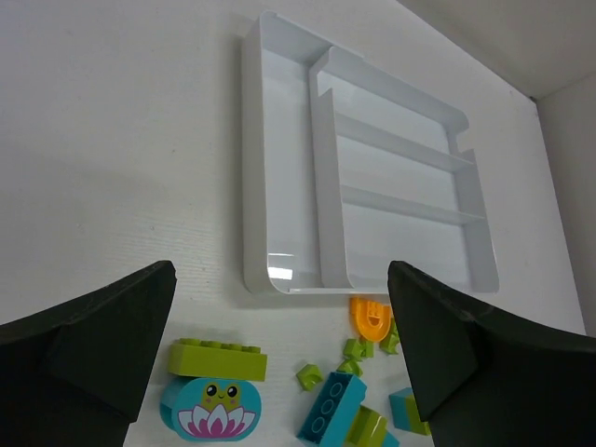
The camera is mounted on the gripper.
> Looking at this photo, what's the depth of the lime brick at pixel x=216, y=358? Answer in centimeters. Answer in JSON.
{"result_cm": 24.6}
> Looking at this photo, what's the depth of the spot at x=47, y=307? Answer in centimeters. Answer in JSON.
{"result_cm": 22.6}
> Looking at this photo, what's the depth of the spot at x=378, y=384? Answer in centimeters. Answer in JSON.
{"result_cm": 35.9}
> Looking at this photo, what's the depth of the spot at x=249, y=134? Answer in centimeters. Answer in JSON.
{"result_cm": 32.5}
